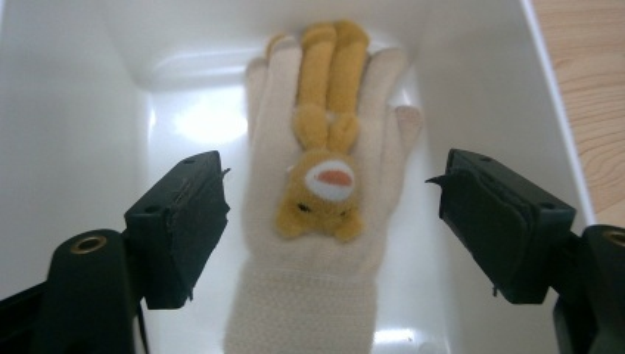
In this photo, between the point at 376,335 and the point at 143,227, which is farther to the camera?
the point at 376,335

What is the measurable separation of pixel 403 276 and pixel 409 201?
50 mm

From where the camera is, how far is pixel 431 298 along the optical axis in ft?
0.677

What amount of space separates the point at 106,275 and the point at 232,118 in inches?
6.27

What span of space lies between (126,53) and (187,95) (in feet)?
0.143

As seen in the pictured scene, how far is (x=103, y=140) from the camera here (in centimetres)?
18.1

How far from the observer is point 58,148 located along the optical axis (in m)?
0.152

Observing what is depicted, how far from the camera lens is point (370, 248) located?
19.4 centimetres

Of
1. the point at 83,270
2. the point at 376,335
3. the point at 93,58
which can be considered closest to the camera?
the point at 83,270

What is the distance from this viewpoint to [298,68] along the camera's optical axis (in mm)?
209

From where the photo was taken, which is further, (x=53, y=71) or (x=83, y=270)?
(x=53, y=71)

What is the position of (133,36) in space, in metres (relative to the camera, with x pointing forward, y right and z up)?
(0.197, -0.111, 0.088)

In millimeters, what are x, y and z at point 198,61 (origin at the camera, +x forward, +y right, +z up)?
(216, -77, 79)

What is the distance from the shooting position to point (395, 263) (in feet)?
0.688

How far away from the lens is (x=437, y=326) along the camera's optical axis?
20.3 centimetres

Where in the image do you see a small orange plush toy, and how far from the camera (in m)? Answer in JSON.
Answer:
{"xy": [325, 183], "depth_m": 0.182}

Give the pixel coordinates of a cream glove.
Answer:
(310,294)

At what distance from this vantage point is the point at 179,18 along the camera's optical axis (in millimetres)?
199

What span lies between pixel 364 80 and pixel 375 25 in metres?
0.041
